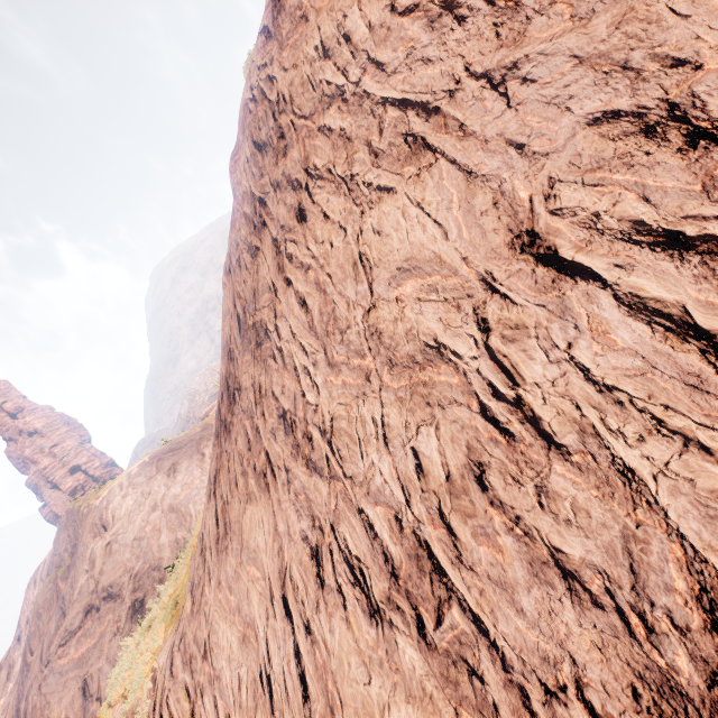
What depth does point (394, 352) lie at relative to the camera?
3.16 meters

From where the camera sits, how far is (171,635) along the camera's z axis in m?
6.84

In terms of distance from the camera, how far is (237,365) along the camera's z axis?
7.01m

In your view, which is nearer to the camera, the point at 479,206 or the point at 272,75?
the point at 479,206

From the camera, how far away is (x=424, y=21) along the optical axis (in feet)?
10.2

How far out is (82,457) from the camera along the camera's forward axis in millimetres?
53375

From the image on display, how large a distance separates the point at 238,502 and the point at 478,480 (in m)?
4.50

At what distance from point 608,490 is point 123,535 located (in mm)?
27856

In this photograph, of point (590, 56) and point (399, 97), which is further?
point (399, 97)

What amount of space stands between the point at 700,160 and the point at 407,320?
6.35 ft

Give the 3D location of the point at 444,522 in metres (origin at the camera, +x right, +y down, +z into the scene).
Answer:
(0.61, 1.17, 2.57)

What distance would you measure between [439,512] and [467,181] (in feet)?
8.13

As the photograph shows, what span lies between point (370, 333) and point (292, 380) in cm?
163

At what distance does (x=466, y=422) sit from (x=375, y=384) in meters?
1.00

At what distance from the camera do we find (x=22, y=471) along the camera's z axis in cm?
5247

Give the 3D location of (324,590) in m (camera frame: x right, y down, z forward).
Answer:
(-0.33, 2.25, 3.48)

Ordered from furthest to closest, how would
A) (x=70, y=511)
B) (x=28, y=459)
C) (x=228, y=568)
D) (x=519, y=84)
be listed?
1. (x=28, y=459)
2. (x=70, y=511)
3. (x=228, y=568)
4. (x=519, y=84)

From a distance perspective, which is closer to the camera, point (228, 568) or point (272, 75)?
point (272, 75)

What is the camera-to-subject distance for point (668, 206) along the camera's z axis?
186cm

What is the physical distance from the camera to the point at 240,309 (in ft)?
23.7

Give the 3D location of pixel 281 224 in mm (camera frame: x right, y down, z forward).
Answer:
(-1128, -1939, 5191)

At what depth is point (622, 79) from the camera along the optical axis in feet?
6.80

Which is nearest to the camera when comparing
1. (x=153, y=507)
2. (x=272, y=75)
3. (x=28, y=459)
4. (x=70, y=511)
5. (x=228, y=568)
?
(x=272, y=75)
